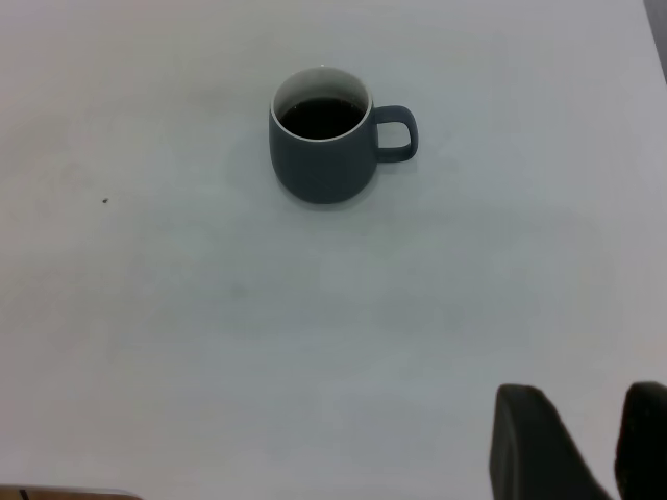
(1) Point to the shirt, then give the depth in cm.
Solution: not found
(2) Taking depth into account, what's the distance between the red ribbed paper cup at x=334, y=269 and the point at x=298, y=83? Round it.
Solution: not found
